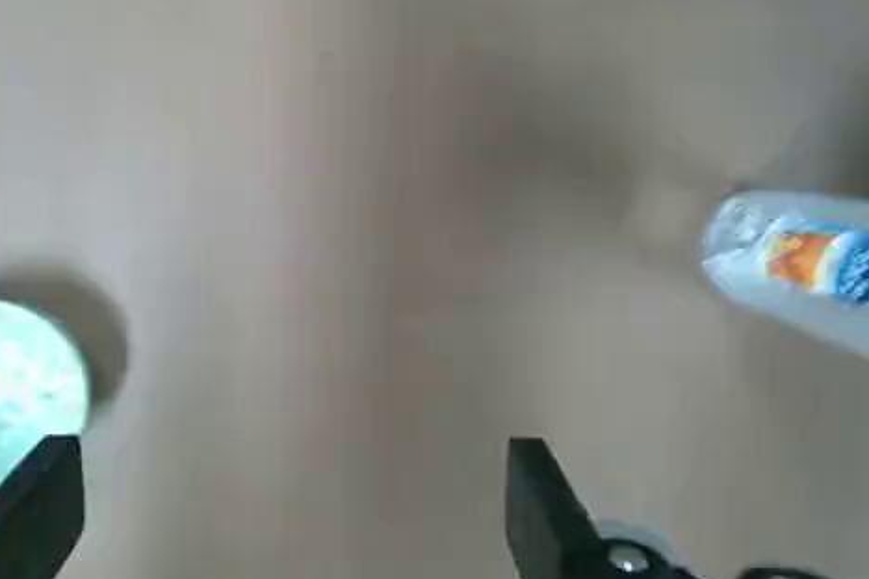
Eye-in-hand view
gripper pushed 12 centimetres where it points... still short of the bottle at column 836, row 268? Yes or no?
Yes.
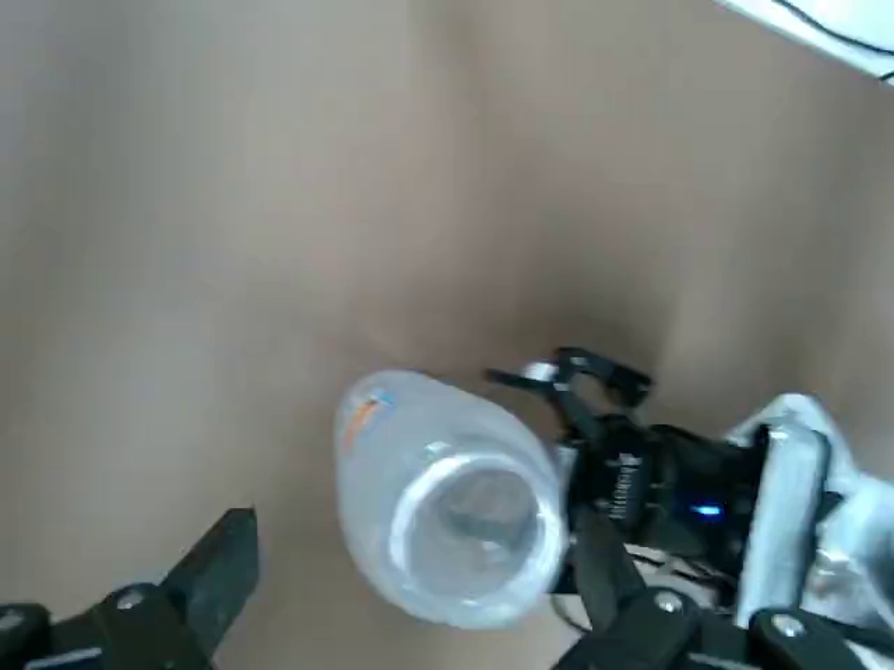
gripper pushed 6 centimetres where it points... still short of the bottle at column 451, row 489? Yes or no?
No.
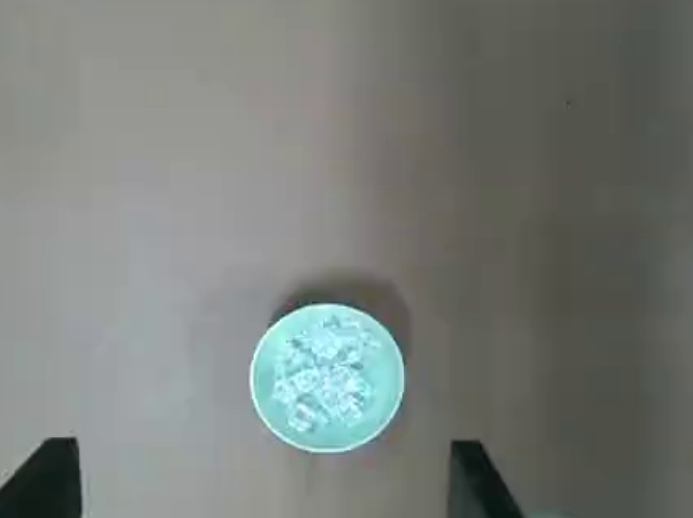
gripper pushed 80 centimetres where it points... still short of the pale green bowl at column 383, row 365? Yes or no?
No.
